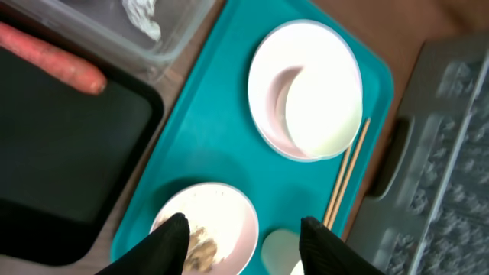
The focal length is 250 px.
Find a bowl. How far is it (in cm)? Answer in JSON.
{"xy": [216, 207], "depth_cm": 29.6}
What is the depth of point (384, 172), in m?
0.414
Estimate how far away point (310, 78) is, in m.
0.305
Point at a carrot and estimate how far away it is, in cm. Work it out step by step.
Position in the image: (63, 65)
Edges: (44, 70), (56, 47)
Apparent size = √((56 - 44)² + (70 - 47)²) = 26 px
Physical size ≈ 2.4 cm
Distance = focal length · physical size / apparent size = 250 · 2.4 / 26 = 23.1 cm
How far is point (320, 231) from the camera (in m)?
0.077
